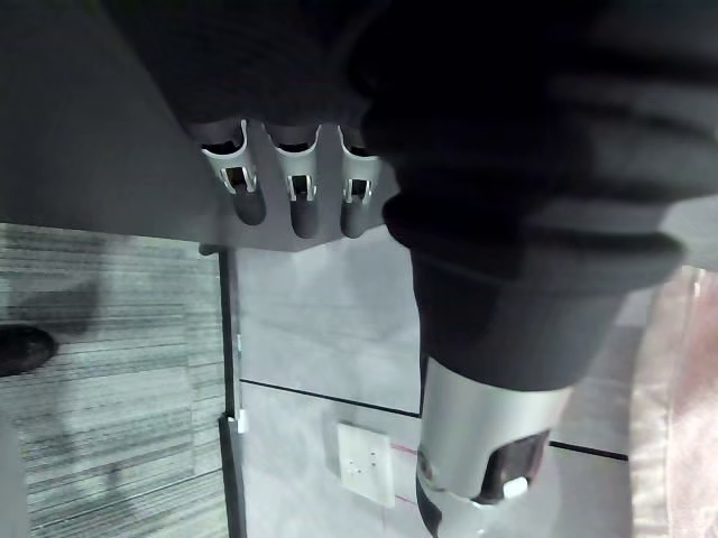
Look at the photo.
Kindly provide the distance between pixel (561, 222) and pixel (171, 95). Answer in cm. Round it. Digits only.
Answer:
7
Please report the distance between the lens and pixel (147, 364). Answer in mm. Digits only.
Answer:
618
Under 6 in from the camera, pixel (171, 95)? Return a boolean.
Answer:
True
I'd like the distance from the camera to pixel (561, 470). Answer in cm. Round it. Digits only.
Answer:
29
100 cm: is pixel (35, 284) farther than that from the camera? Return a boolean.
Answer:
False
